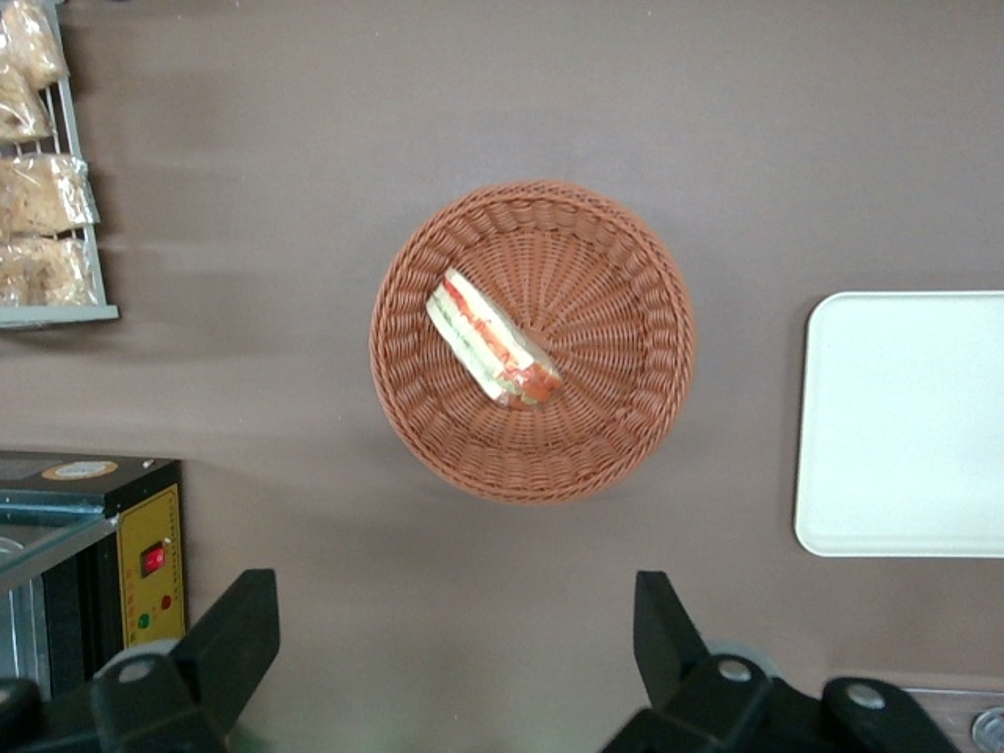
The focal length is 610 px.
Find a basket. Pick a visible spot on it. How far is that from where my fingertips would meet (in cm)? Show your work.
Where the fingertips would meet: at (461, 579), depth ≈ 16.3 cm
Basket: at (628, 253), depth ≈ 55.2 cm
Ahead = object depth − fingertip depth = 55.2 − 16.3 = 38.9 cm
Right of the fingertips ≈ 12.3 cm
Down from the fingertips ≈ -17.2 cm
Total distance = √(ahead² + right² + down²) = √(38.9² + 12.3² + (-17.2)²) = 44.3 cm
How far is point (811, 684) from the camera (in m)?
0.646
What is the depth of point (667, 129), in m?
0.571
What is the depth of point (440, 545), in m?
0.641
